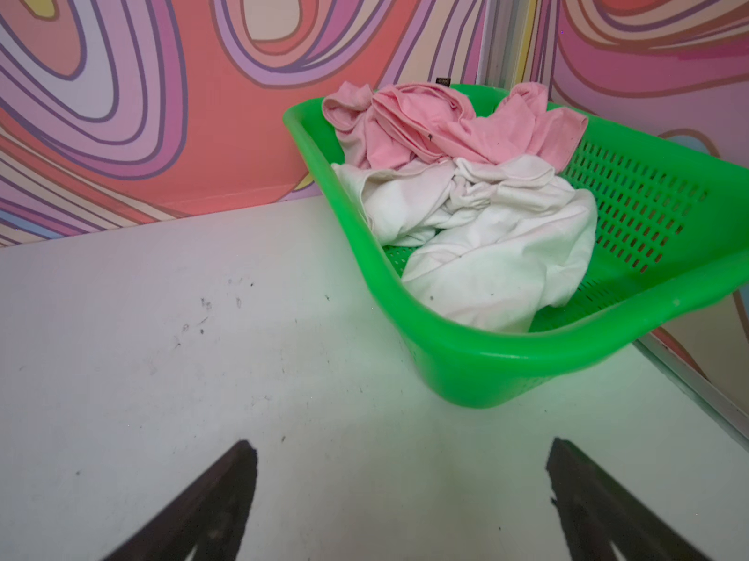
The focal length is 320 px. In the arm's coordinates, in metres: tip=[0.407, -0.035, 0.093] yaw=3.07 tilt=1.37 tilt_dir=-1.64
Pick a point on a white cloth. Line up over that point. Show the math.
White cloth: pixel (508, 258)
Going straight down, the gripper lands at: (400, 543)
Error right in the image ≈ 0.077 m
Error up in the image ≈ 0.135 m
Image right, in the arm's axes = (cos(yaw), sin(yaw)) = (cos(3.07), sin(3.07)) = (-0.997, 0.072)
Image up, in the arm's axes = (-sin(yaw), cos(yaw)) = (-0.072, -0.997)
Move = error right × image right + error up × image up = 0.077 × (-0.997, 0.072) + 0.135 × (-0.072, -0.997) = (-0.086, -0.129) m
New position = tip + move = (0.407, -0.035) + (-0.086, -0.129) = (0.321, -0.164) m
Length of the move = √((-0.086)² + (-0.129)²) = 0.155 m
Lined up before the move (within 0.02 m)? 0.155 ≥ 0.02, so no
